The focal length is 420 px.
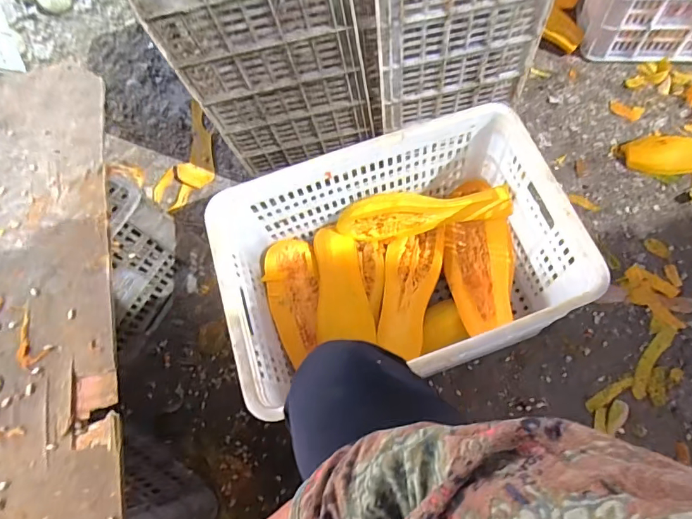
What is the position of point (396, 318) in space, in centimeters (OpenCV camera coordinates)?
(9.6, 11.0, 77.5)

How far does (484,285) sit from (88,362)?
0.635 m

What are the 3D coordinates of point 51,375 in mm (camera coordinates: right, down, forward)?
(-378, 150, 587)

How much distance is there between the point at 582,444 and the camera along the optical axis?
0.210 metres

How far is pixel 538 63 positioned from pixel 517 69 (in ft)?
1.112

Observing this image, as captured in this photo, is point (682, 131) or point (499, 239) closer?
point (499, 239)

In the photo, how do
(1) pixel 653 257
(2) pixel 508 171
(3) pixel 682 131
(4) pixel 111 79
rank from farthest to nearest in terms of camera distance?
(4) pixel 111 79, (3) pixel 682 131, (1) pixel 653 257, (2) pixel 508 171

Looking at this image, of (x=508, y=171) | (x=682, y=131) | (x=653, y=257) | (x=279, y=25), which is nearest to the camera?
(x=279, y=25)

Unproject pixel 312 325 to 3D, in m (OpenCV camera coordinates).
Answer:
(-0.061, 0.128, 0.826)

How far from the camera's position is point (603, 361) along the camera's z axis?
0.771m

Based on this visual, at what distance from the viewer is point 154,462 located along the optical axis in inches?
30.87

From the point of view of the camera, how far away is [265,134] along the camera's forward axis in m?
0.843

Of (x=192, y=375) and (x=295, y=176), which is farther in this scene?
(x=192, y=375)

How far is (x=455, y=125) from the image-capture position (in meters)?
0.678

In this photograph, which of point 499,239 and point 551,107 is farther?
point 551,107

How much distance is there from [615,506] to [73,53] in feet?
4.902

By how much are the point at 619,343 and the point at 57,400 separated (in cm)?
92.5

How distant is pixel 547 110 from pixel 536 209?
441 mm

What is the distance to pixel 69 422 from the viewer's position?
564 mm

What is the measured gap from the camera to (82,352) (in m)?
0.589

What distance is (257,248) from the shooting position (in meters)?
0.814

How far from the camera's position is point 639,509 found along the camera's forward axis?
0.528ft

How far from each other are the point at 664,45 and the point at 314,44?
85.3 cm
